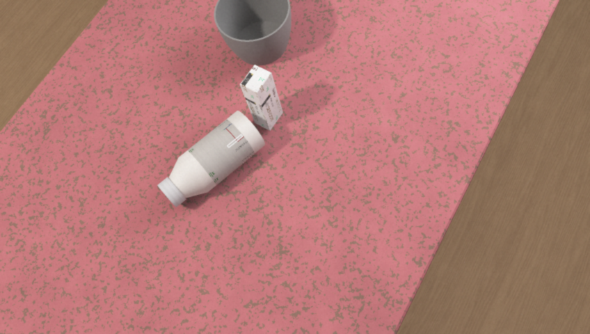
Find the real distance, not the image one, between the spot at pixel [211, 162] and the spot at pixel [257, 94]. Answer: Approx. 0.083 meters
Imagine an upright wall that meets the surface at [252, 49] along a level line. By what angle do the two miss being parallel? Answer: Approx. 5 degrees
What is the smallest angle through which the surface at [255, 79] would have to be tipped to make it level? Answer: Approx. 0 degrees
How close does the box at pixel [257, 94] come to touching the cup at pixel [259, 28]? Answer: Approx. 0.044 meters
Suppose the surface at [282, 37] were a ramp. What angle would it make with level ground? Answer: Approx. 84 degrees
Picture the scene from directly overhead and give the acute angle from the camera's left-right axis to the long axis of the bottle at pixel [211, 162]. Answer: Approx. 41 degrees
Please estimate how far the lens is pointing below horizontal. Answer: Approx. 65 degrees
